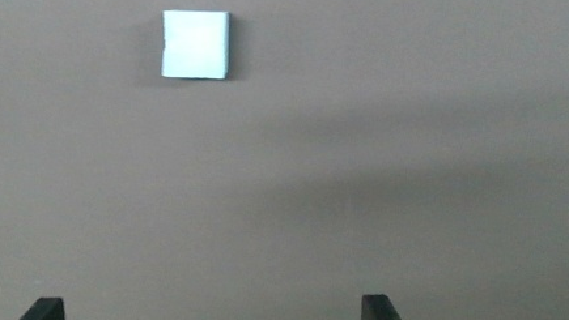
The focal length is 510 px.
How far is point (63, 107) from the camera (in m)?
0.55
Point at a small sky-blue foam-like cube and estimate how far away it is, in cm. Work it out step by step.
Location: (195, 34)
Edge pixels: (195, 11), (195, 77)
Size in the image = 77 - 11 = 66 px
True size ~ 6.6 cm
Distance = focal length * true size / size in the image = 510 * 6.6 / 66 = 51.0 cm
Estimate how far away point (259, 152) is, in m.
0.56
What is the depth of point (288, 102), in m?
0.55
